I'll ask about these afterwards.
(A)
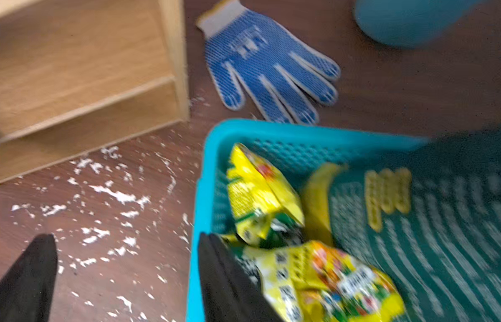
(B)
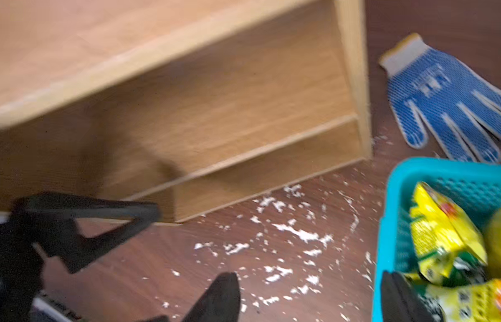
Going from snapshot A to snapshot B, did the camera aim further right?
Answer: no
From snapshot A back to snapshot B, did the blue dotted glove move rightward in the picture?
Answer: yes
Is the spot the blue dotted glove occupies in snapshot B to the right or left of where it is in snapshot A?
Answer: right
